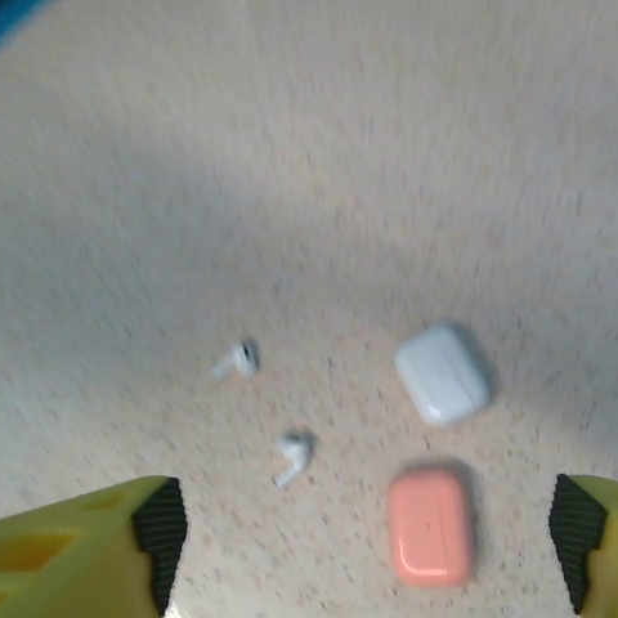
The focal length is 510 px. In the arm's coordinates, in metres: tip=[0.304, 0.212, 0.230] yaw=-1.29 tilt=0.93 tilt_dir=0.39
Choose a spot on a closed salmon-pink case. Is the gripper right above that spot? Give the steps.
Closed salmon-pink case: at (431, 525)
Where the gripper would land: (419, 541)
Gap right in the image ≈ 0.007 m
Gap up in the image ≈ 0.007 m
Image right, in the arm's axes = (cos(yaw), sin(yaw)) = (cos(-1.29), sin(-1.29)) = (0.277, -0.961)
Image up, in the arm's axes = (-sin(yaw), cos(yaw)) = (0.961, 0.277)
Move = gap right * image right + gap up * image up = 0.007 * (0.277, -0.961) + 0.007 * (0.961, 0.277) = (0.009, -0.005) m
New position = tip + move = (0.304, 0.212) + (0.009, -0.005) = (0.313, 0.207) m
Length of the move = sqrt(0.009^2 + (-0.005)^2) = 0.010 m
Lined up (within 0.02 m)? 0.010 < 0.02, so yes
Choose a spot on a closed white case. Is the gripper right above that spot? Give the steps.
Closed white case: at (440, 374)
Where the gripper would land: (419, 541)
Gap right in the image ≈ 0.017 m
Gap up in the image ≈ 0.089 m
Image right, in the arm's axes = (cos(yaw), sin(yaw)) = (cos(-1.29), sin(-1.29)) = (0.277, -0.961)
Image up, in the arm's axes = (-sin(yaw), cos(yaw)) = (0.961, 0.277)
Move = gap right * image right + gap up * image up = 0.017 * (0.277, -0.961) + 0.089 * (0.961, 0.277) = (0.090, 0.008) m
New position = tip + move = (0.304, 0.212) + (0.090, 0.008) = (0.394, 0.220) m
Length of the move = sqrt(0.090^2 + 0.008^2) = 0.090 m
Lined up (within 0.02 m)? 0.090 >= 0.02, so no
